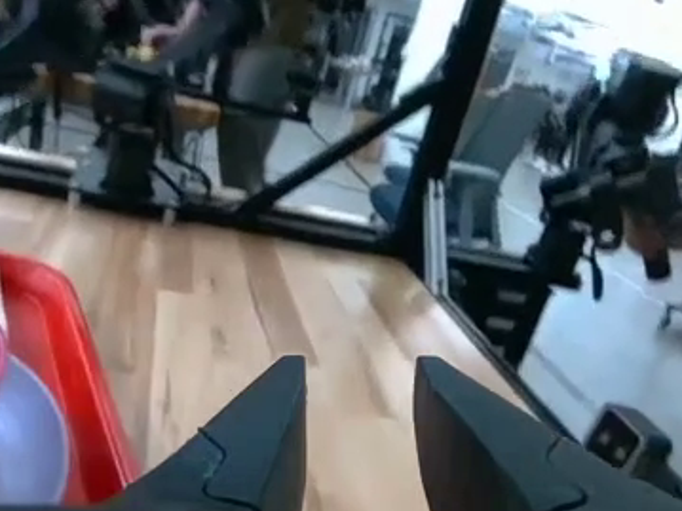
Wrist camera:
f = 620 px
Along the gripper's pointing direction, the tray at (48, 327) lies ahead of the fingertips by 12.4in.
To grasp the tray at (48, 327), the jaws have to slide left.
